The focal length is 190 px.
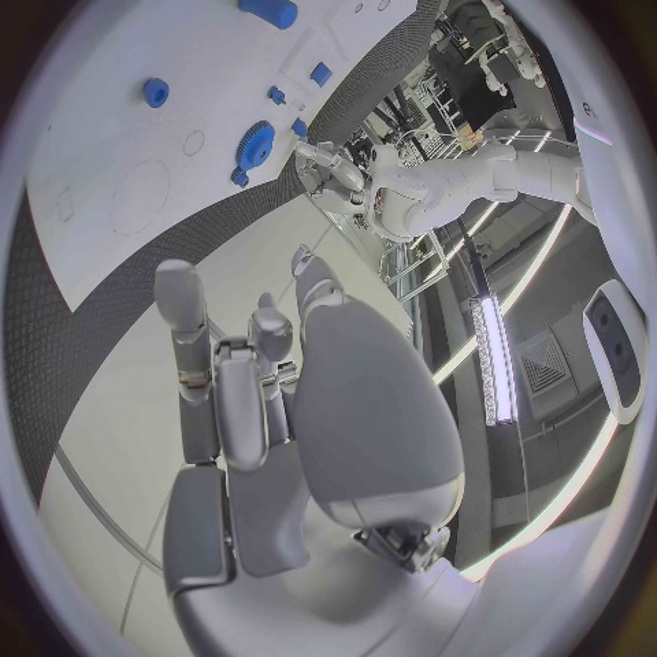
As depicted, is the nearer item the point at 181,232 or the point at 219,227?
the point at 181,232

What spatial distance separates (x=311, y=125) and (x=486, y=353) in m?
0.77

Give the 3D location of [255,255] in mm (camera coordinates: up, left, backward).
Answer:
(367, 421, -1080)

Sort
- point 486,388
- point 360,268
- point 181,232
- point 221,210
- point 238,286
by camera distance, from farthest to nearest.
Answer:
point 360,268 > point 238,286 > point 486,388 > point 221,210 > point 181,232

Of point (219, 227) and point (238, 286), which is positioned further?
point (238, 286)

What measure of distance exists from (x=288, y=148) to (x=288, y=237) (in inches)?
37.24

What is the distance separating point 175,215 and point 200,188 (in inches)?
1.61

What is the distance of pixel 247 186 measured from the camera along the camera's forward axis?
28.8 cm

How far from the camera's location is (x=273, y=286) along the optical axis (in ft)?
3.74

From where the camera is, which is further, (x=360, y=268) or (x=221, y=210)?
(x=360, y=268)

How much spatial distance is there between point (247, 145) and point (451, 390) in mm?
3363

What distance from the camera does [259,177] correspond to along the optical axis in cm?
29.7

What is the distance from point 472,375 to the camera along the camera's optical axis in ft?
7.54

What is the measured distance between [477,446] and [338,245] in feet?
8.83

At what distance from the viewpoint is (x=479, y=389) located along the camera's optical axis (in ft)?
6.94

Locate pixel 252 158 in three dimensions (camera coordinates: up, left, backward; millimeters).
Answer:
(183, 94, -199)

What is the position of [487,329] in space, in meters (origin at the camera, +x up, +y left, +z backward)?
(0.000, -0.611, -0.529)

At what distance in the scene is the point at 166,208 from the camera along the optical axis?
14.4 cm

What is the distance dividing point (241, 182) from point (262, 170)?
9.3 cm

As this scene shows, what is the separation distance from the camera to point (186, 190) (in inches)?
6.19

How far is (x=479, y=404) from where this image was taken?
2.03 meters

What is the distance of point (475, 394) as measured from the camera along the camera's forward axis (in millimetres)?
2150

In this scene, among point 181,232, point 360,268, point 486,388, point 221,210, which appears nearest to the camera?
point 181,232
